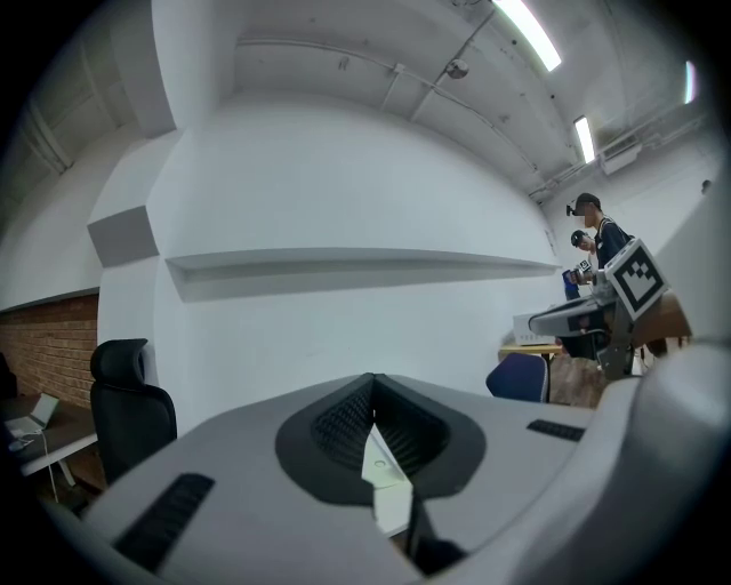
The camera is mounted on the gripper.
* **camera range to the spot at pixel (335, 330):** 766 mm
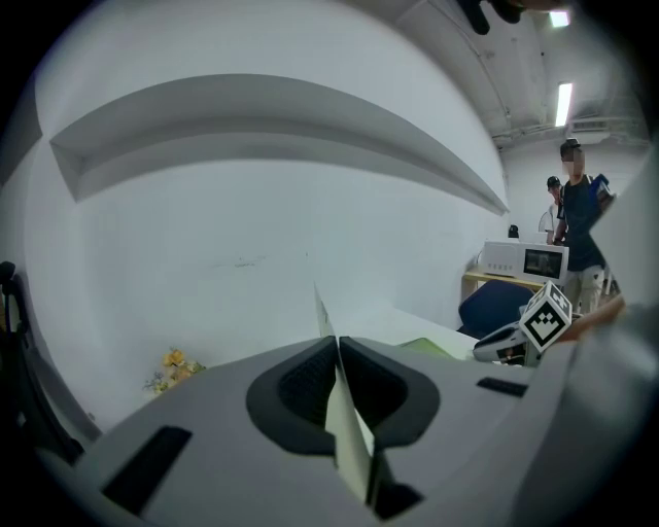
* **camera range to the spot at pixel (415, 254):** 676 mm
